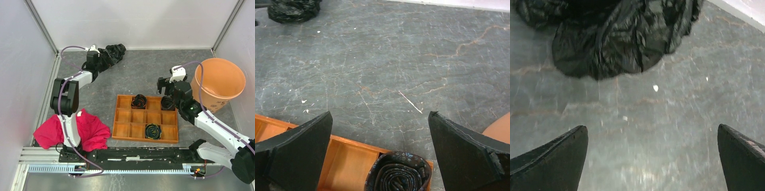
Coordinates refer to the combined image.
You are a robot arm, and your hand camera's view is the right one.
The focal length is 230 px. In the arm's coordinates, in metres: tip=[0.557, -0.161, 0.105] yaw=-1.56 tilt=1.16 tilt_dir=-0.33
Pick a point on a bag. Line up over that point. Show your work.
Bag: at (608, 23)
Where the gripper would land: (597, 133)
Error right in the image ≈ -0.028 m, after correcting for the viewing angle (in raw pixels, the point is right of the landing spot)
Error up in the image ≈ 0.072 m
Image right, in the arm's axes = (cos(yaw), sin(yaw)) = (cos(-1.56), sin(-1.56)) = (0.011, -1.000)
Image up, in the arm's axes = (-sin(yaw), cos(yaw)) = (1.000, 0.011)
Move = error right × image right + error up × image up = -0.028 × (0.011, -1.000) + 0.072 × (1.000, 0.011) = (0.072, 0.029) m
Target = tip + move = (0.557, -0.161) + (0.072, 0.029) = (0.629, -0.132) m
Distance to move = √(0.072² + 0.029²) = 0.078 m
Lined up before moving (within 0.02 m)? 0.078 ≥ 0.02, so no
